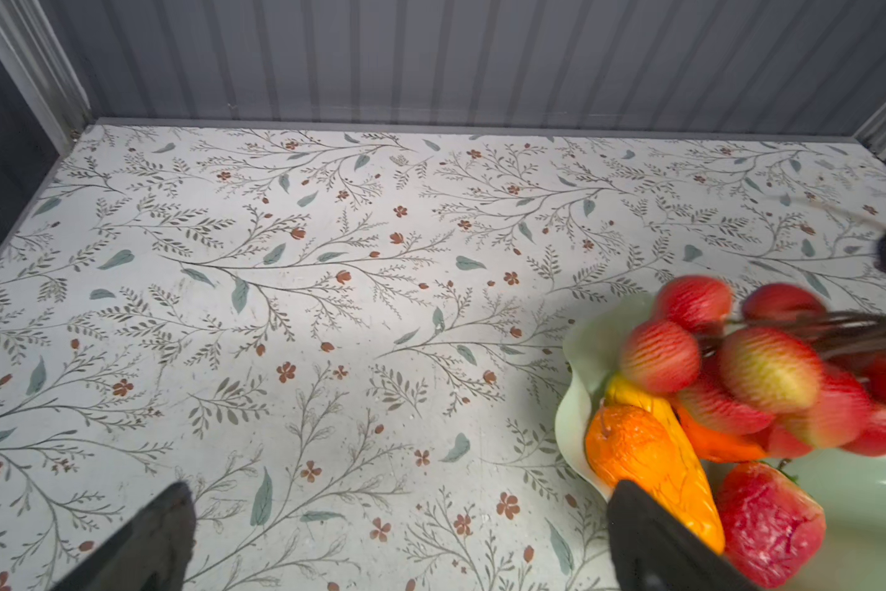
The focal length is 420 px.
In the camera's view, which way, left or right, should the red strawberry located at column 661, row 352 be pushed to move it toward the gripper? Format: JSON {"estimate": "left"}
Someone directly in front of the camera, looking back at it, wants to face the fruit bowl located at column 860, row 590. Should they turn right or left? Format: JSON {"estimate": "left"}
